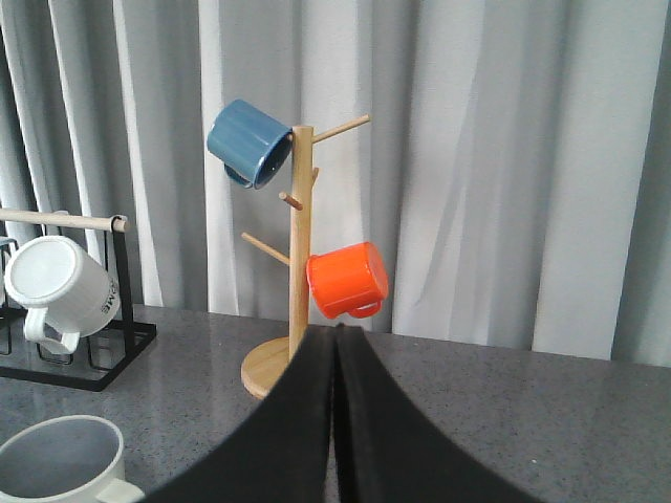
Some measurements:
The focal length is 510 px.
I need to know which of pixel (x=37, y=267) and pixel (x=636, y=376) is farther from the camera.

Pixel (x=636, y=376)

please estimate depth for pixel (x=481, y=29)
Use inches.

Approx. 22.3 inches

How far is pixel (x=447, y=109) located from pixel (x=37, y=267) (inches)?

Approx. 18.5 inches

How far back from the lens is pixel (x=189, y=268) (inches)?

Approx. 30.8 inches

Tell me if pixel (x=447, y=109) is nearer to the camera than 60 inches.

Yes

Tell me the distance between the camera and pixel (x=612, y=244). Use inches.

Approx. 23.9 inches

